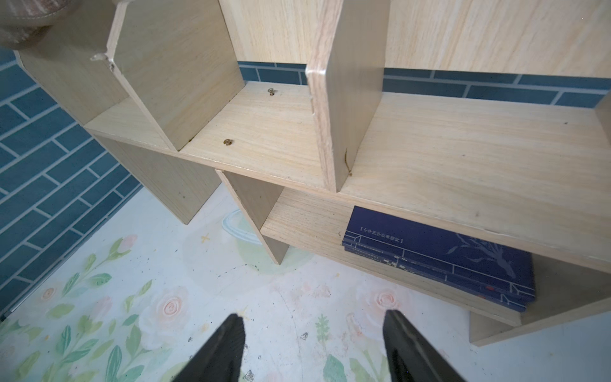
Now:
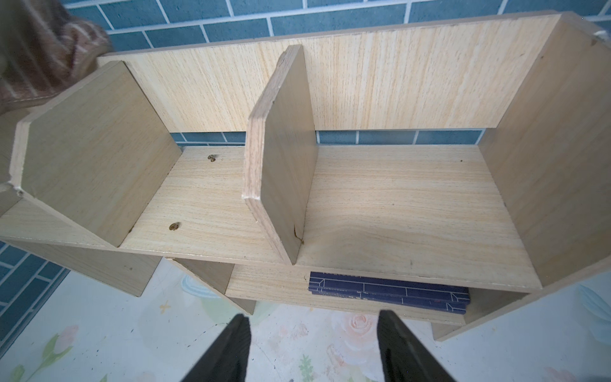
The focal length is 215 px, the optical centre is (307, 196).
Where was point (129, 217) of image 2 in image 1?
[192, 127]
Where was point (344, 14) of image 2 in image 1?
out of view
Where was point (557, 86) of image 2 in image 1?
out of view
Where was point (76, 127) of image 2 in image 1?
[162, 21]
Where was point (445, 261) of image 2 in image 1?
[523, 221]
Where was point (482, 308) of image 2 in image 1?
[551, 307]
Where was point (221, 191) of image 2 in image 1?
[275, 120]
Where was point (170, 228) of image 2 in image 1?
[224, 143]
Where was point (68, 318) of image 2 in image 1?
[131, 228]
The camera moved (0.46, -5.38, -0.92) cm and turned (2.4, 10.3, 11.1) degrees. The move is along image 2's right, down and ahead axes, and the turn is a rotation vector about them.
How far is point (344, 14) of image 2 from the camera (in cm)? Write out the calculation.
In image 1: out of view, so can't triangulate
Depth by eye ≈ 33.5 cm
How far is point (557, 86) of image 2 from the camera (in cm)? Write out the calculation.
In image 1: out of view, so can't triangulate
Depth by eye ≈ 15.2 cm
